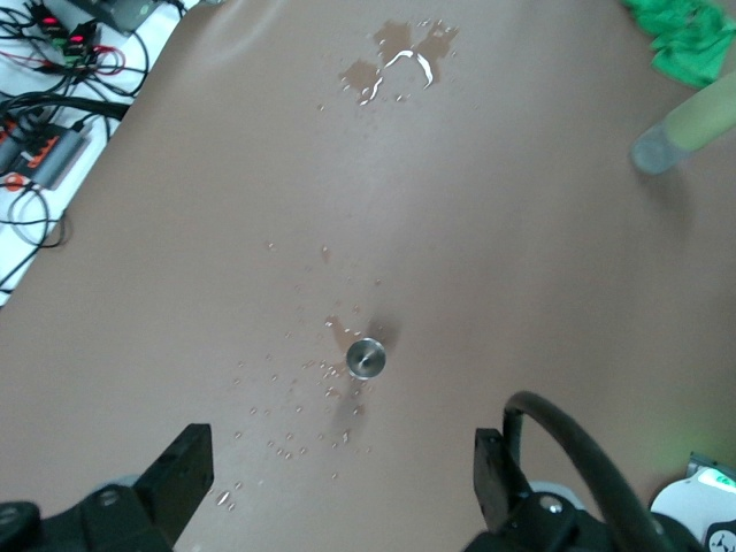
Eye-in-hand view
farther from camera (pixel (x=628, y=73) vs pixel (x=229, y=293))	pixel (x=628, y=73)
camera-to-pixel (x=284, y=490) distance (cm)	60
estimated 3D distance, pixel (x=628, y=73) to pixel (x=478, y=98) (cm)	29
